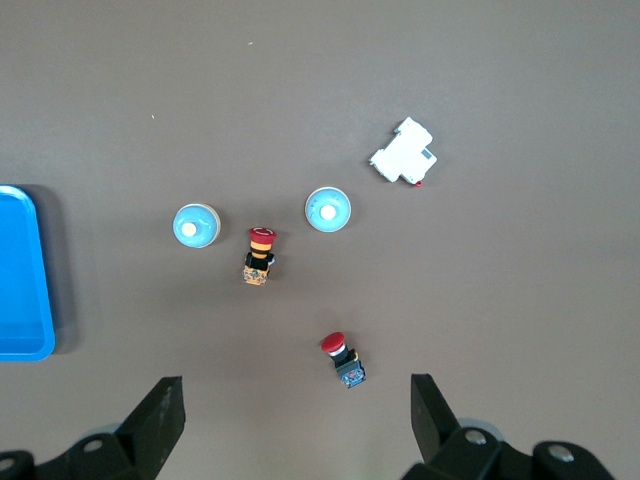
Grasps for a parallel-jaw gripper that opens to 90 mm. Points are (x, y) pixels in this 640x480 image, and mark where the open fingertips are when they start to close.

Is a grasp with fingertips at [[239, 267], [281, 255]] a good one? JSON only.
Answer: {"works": true}

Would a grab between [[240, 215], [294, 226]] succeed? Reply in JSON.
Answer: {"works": false, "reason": "misses"}

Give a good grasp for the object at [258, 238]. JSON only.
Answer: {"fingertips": [[242, 250], [281, 259]]}

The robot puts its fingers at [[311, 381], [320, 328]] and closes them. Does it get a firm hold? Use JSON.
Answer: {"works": false, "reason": "slips"}

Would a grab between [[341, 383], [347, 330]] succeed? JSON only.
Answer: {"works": true}

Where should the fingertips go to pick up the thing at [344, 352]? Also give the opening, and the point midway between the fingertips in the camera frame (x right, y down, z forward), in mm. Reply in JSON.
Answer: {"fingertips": [[328, 365], [361, 347]], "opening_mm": 58, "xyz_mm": [35, 175, 592]}

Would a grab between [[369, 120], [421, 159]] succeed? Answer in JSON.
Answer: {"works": false, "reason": "finger_hits_object"}

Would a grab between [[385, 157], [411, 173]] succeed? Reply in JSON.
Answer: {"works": false, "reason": "too_narrow"}

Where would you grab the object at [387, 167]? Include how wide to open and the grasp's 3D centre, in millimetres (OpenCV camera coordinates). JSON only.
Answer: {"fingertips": [[399, 117], [401, 184]], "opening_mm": 90, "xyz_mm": [107, -122, 528]}

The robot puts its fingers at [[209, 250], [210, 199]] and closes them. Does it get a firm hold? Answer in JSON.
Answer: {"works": true}

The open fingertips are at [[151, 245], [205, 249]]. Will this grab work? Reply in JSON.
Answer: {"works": false, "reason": "slips"}

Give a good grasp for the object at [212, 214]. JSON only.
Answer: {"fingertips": [[184, 198], [212, 250]]}

